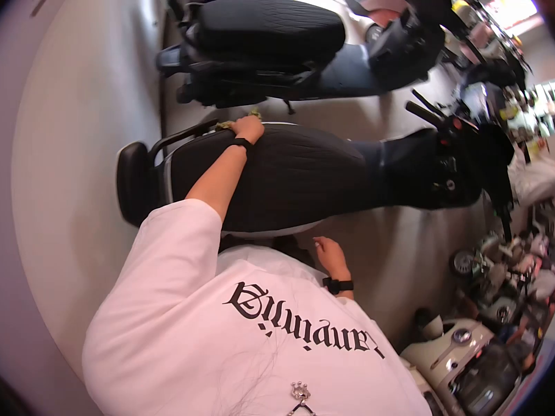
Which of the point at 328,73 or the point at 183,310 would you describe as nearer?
the point at 183,310

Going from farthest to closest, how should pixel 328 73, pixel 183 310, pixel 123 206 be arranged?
pixel 328 73 → pixel 123 206 → pixel 183 310

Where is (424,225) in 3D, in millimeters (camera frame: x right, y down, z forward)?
(1318, 176, 1574)

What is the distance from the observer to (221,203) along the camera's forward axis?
14.20 inches

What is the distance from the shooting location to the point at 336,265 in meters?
0.507

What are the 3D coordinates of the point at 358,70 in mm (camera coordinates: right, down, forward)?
(518, -849, 1062)

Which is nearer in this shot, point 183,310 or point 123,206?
point 183,310

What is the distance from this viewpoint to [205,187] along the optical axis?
340 millimetres

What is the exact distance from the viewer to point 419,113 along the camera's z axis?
496 millimetres

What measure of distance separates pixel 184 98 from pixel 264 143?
755mm

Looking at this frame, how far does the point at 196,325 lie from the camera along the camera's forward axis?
6.10 inches

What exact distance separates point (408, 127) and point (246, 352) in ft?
6.232

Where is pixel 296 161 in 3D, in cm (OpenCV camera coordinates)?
(6.0, -14.7, 65.8)

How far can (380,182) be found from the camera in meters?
1.098

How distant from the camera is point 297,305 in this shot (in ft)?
0.863

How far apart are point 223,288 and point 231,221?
1.573 feet

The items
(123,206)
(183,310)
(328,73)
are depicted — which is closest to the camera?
(183,310)

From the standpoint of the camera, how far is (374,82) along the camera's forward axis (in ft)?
3.914

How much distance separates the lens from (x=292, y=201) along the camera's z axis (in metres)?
0.695

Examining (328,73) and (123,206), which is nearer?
(123,206)

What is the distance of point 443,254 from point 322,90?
1.840 m

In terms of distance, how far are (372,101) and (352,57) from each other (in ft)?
1.601

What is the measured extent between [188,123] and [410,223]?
193.3 cm
